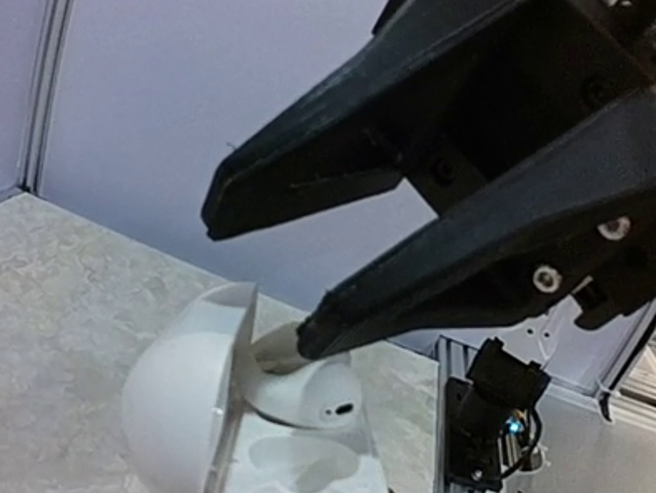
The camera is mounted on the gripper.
Query: Distance, the point at (x=452, y=100) to the point at (x=310, y=130), in millimetres? No need to be exact. Digits only.
Result: 53
Query: Give me the range from the camera to the point at (x=593, y=342). (in millimetres) No need to be exact. Digits only.
Result: 820
Query: So how far away from us is the point at (x=348, y=114) in this picture, in millimetres? No need to be exact. Digits only.
Result: 87
Query: In this picture, how far from the camera is the point at (x=94, y=207), in millimetres? No need to be exact. Digits only.
Result: 884
Query: What's the straight distance from the point at (x=90, y=312) over to the point at (x=593, y=342), in millimetres? No need to be exact. Digits only.
Result: 728
Query: depth of the point at (x=452, y=100)
(in millimetres) No need to be exact. Digits only.
Result: 125
Query: How far is the point at (x=90, y=312) from where the picture was taken, in millimetres? No need to be exact. Digits only.
Result: 631
